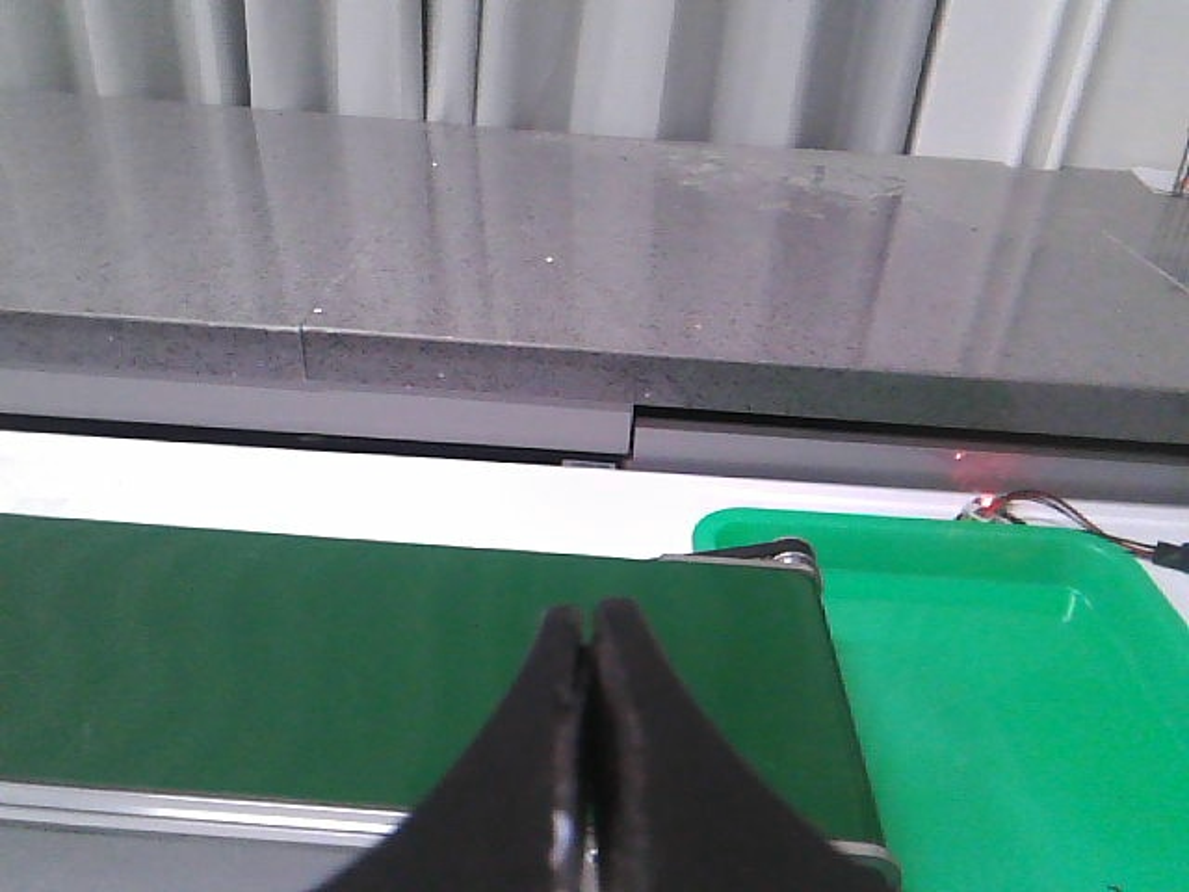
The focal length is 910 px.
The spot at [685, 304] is 0.0cm above the countertop.
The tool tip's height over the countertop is 17.7cm.
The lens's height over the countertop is 26.3cm.
